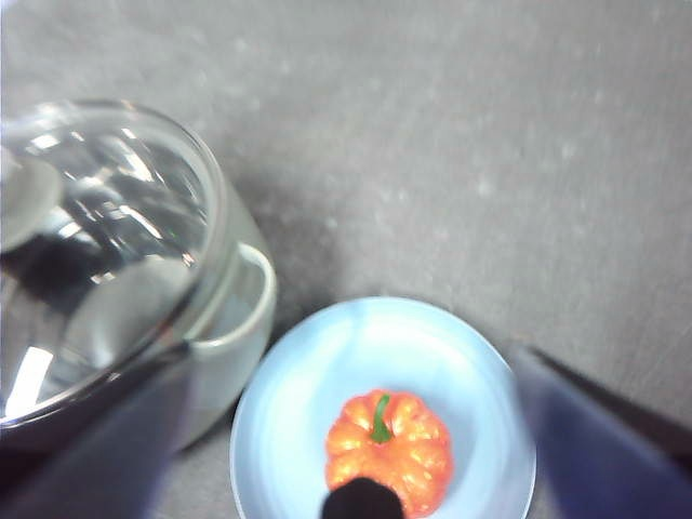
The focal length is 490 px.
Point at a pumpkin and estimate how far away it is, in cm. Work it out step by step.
Pixel: (388, 448)
Opposite edges: (331, 426), (452, 471)
Size in the image = √((452 − 331)² + (471 − 426)²) = 129 px
Physical size ≈ 7.6 cm
Distance = focal length × physical size / size in the image = 490 × 7.6 / 129 = 28.9 cm
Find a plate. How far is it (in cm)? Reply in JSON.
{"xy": [315, 378], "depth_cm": 36.9}
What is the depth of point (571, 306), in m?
0.378
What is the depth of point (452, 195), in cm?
45.1
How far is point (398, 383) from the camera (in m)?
0.362
